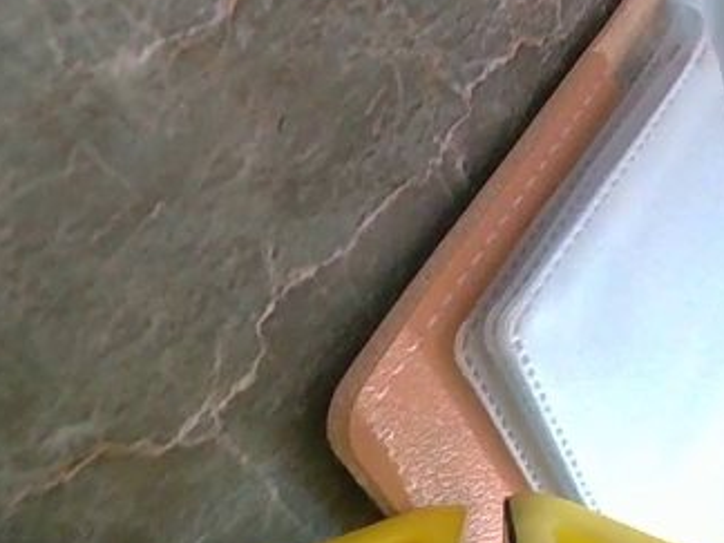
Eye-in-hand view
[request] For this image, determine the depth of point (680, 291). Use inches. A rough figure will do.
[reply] 4 in
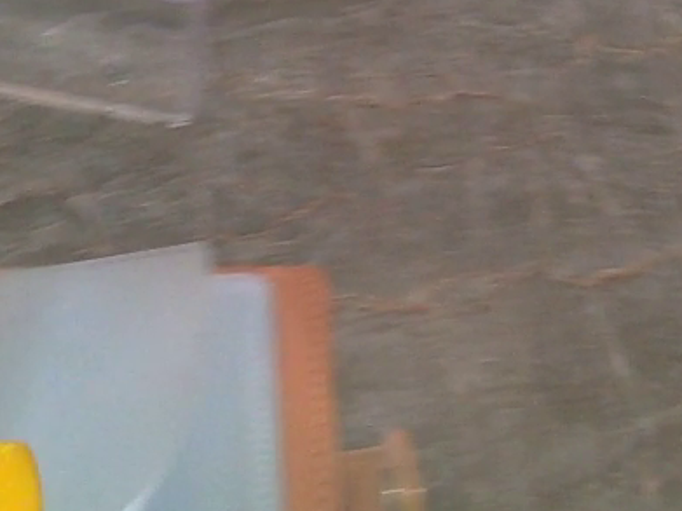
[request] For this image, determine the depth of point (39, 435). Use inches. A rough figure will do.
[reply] 5 in
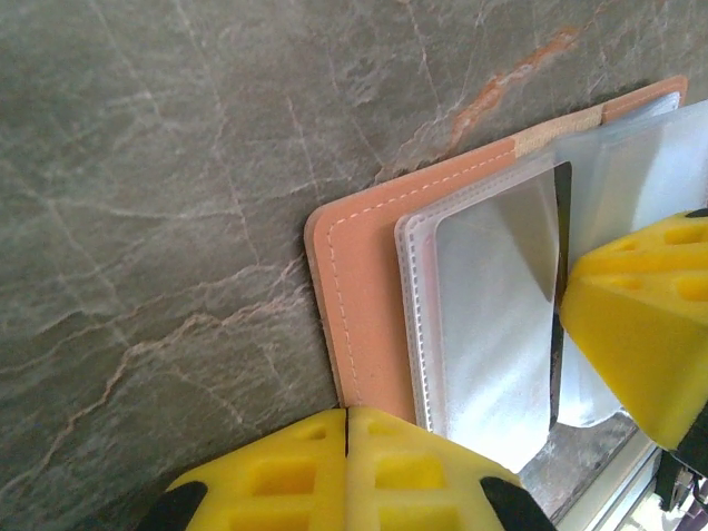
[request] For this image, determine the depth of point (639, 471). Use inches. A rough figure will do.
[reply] 11 in
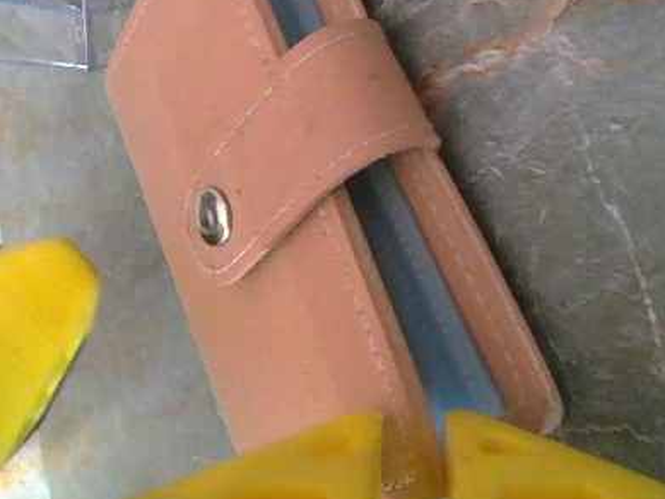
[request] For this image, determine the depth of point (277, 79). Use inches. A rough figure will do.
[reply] 4 in
